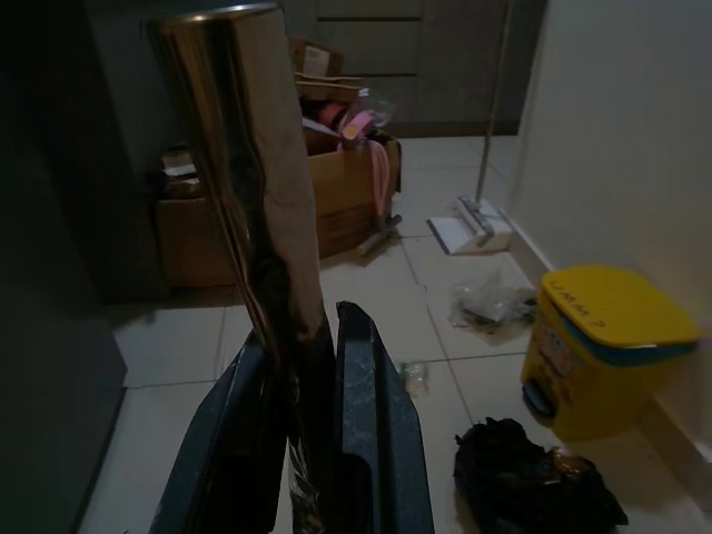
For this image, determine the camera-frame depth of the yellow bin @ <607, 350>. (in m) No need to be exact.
About 0.73 m
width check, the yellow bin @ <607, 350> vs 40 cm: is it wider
No
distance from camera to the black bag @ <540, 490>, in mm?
About 739 mm
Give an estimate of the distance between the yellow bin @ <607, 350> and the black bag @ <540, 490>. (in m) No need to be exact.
About 0.25 m
